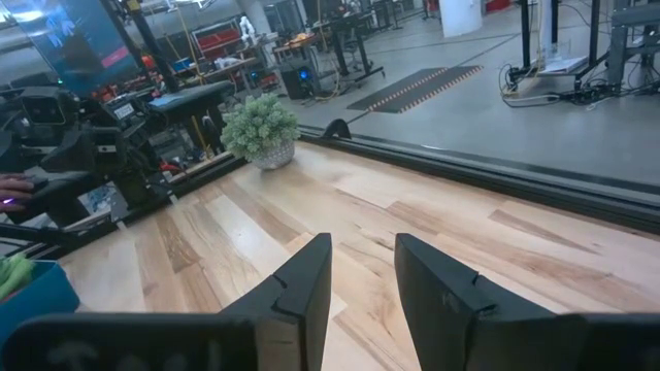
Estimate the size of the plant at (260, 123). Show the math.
Real span ≈ 14.1 cm
Endpoints: (222, 144), (287, 109)
Span in pixels = √((287 - 222)² + (144 - 109)²) = 74 px
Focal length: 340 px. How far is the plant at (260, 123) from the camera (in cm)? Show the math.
Distance = focal length × real span / span in pixels = 340 × 14.1 / 74 = 64.8 cm
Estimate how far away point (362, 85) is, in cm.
450.5
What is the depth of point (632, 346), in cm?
3.6
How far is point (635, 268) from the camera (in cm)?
26.4
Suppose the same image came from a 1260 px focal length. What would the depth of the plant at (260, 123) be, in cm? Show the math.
Distance = focal length × real span / span in pixels = 1260 × 14.1 / 74 = 240.1 cm
